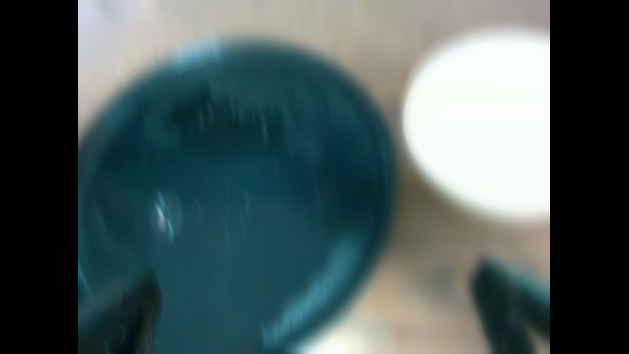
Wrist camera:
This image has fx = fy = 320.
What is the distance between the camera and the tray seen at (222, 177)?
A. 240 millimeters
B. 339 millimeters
B. 339 millimeters
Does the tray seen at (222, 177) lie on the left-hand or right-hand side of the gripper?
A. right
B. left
B. left
